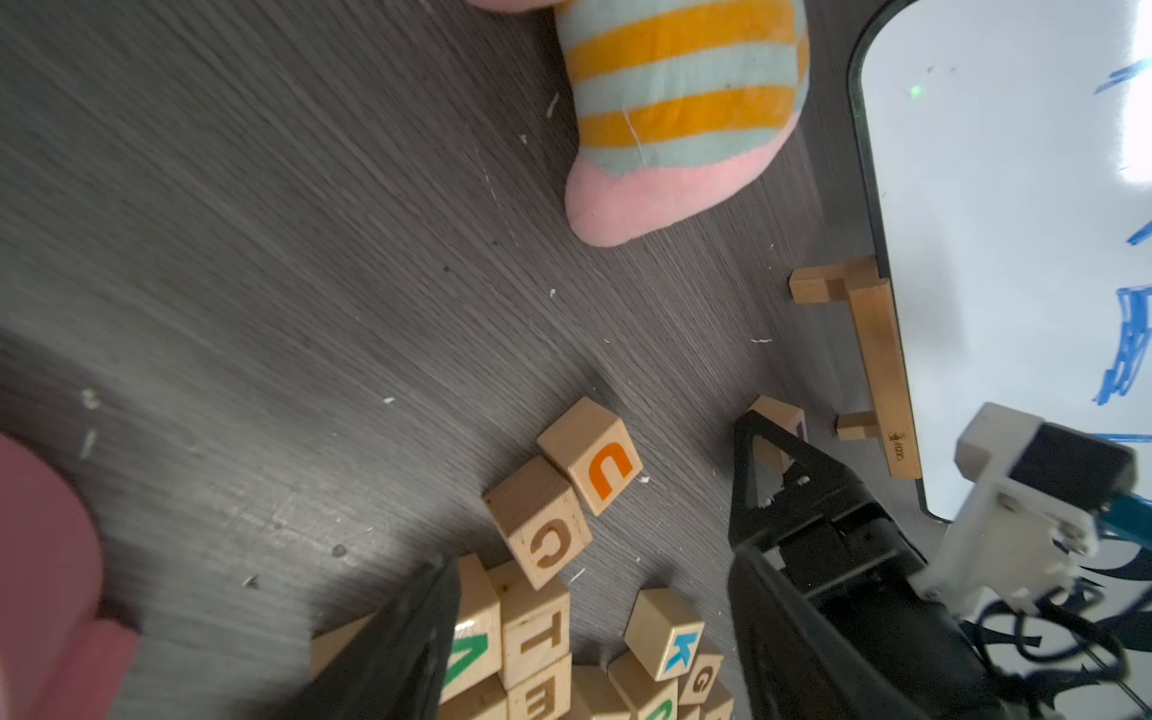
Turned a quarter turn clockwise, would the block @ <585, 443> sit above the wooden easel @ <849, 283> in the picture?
Yes.

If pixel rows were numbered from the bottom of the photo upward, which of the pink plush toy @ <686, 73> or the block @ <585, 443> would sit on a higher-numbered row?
The pink plush toy.

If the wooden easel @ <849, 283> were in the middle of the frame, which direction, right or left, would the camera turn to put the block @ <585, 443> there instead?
Left.

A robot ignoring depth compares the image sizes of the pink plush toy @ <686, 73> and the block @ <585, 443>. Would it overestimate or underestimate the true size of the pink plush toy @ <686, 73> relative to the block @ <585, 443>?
Overestimate.

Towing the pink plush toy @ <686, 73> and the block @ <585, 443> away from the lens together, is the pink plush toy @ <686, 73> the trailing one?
Yes.

